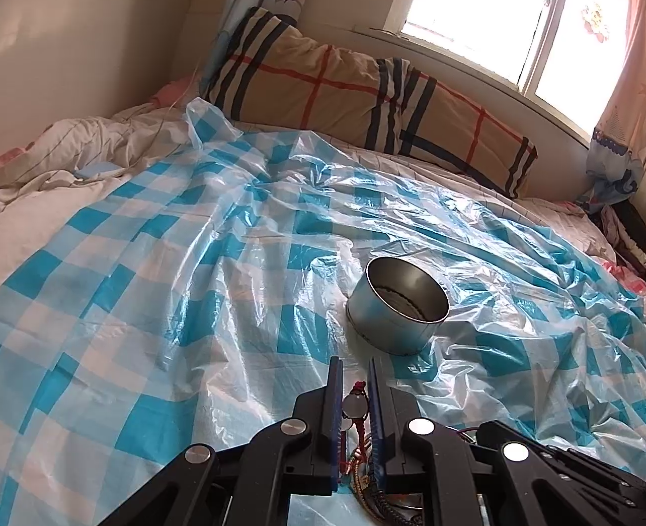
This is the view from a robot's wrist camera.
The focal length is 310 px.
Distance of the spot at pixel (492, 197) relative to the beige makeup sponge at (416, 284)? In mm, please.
no beige makeup sponge visible
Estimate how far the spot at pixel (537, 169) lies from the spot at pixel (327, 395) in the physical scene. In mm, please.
1409
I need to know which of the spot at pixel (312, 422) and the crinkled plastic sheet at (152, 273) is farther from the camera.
crinkled plastic sheet at (152, 273)
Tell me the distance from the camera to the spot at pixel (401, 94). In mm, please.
914
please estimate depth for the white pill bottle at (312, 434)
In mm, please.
can't see any white pill bottle
